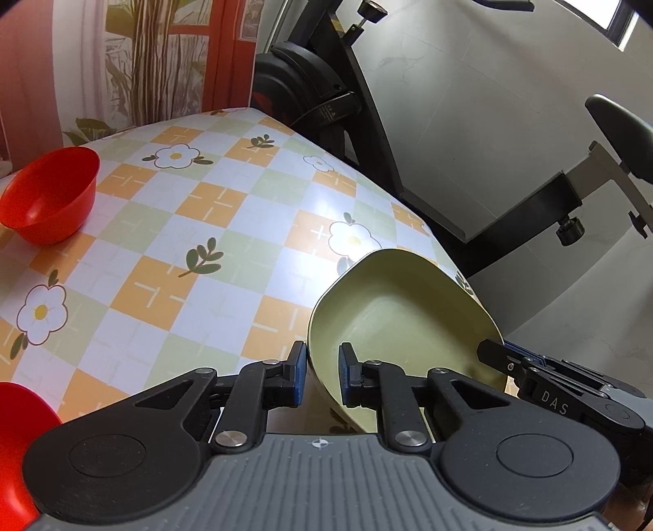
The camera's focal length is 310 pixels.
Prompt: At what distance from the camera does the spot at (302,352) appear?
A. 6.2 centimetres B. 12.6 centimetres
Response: B

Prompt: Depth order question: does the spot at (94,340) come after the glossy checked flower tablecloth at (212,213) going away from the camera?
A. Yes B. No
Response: B

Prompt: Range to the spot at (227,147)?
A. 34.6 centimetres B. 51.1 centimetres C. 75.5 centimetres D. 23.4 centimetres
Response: A

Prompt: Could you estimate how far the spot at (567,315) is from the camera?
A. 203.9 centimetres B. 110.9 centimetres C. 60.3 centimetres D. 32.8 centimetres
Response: C

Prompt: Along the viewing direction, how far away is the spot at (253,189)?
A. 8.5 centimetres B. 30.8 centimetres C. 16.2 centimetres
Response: B

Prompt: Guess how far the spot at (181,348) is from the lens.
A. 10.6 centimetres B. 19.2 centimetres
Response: B

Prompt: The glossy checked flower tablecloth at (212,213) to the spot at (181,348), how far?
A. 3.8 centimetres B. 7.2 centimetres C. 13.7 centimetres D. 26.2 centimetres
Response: C

